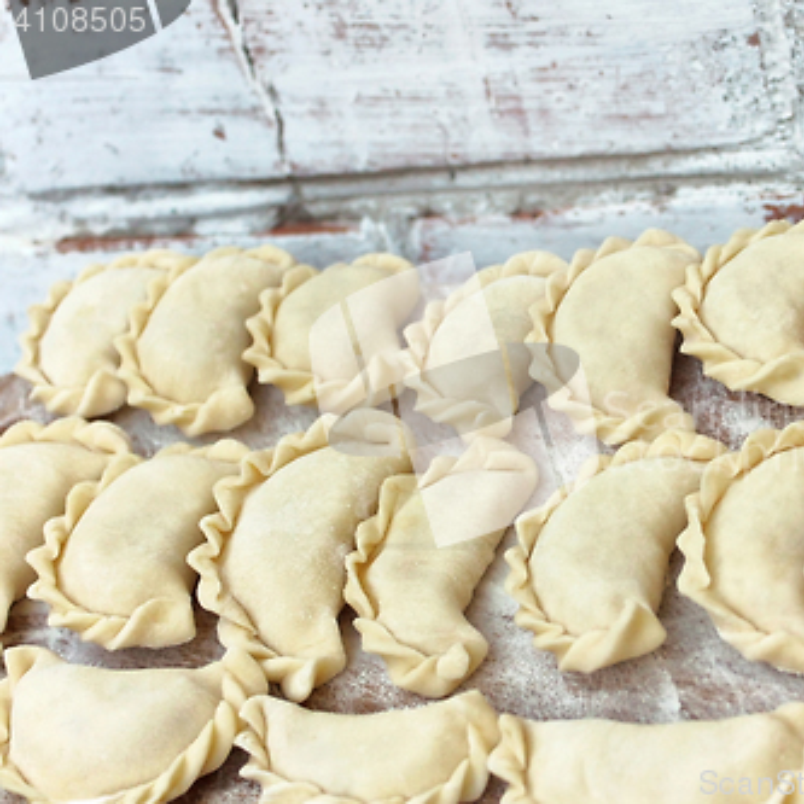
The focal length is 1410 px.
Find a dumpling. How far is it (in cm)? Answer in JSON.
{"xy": [288, 554], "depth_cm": 44.2}
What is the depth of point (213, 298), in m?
0.530
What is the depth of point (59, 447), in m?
0.506
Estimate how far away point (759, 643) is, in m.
0.390
